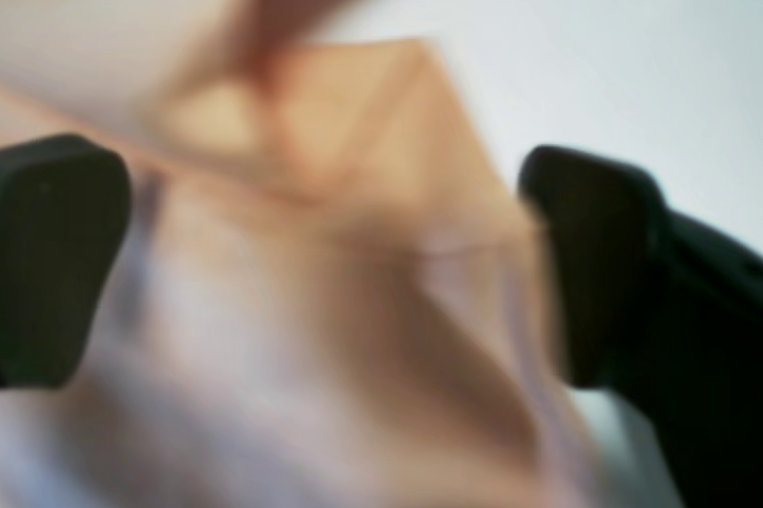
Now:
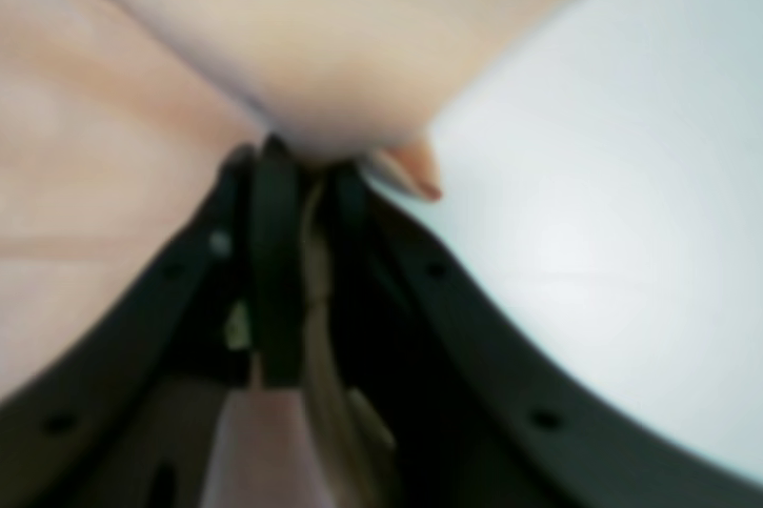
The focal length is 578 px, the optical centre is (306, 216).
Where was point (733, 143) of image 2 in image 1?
[688, 20]
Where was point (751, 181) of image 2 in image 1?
[714, 53]
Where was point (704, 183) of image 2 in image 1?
[666, 64]
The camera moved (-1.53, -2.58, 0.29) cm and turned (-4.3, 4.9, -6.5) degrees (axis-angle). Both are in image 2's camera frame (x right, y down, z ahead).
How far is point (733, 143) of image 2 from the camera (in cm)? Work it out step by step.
Same point in image 1: (688, 20)
Lens distortion: small
With the camera's turn undone = (688, 20) rotated by (4.3, -4.9, 6.5) degrees = (650, 23)
Disparity in y = 23 - 143 = -120 px
Pixels from centre = 23 - 216 = -193 px
Depth = (focal length * move down - pixels from centre * move ahead) / disparity = (578 * (-2.58) - (-193) * 0.29) / (-120) = (-1491.24 - (-55.97)) / (-120) = -1435.27 / (-120) = 12.0 cm
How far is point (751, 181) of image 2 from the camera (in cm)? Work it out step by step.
Same point in image 1: (714, 53)
Lens distortion: small
With the camera's turn undone = (714, 53) rotated by (4.3, -4.9, 6.5) degrees = (669, 59)
Disparity in y = 59 - 181 = -122 px
Pixels from centre = 59 - 216 = -157 px
Depth = (focal length * move down - pixels from centre * move ahead) / disparity = (578 * (-2.58) - (-157) * 0.29) / (-122) = (-1491.24 - (-45.53)) / (-122) = -1445.71 / (-122) = 11.9 cm
